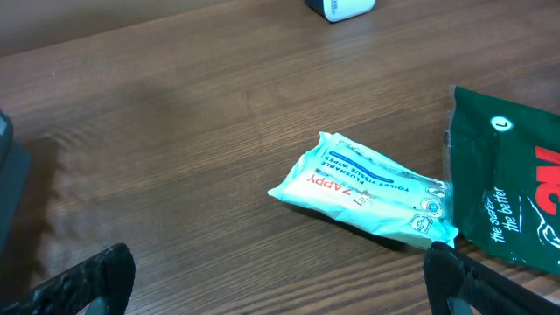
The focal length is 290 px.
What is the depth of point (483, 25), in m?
0.368
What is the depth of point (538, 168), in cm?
19.8
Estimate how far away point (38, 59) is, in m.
0.448
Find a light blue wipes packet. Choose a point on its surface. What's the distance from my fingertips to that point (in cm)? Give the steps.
Where the fingertips would meet: at (278, 258), depth: about 9.5 cm
Light blue wipes packet: at (345, 182), depth: about 19.4 cm
Forward = object depth - fingertip depth = 19.4 - 9.5 = 9.9 cm
Right of the fingertips: about 4.4 cm
Down from the fingertips: about -1.7 cm
Straight-line distance = sqrt(forward^2 + right^2 + down^2) = sqrt(9.9^2 + 4.4^2 + (-1.7)^2) = 11.0 cm
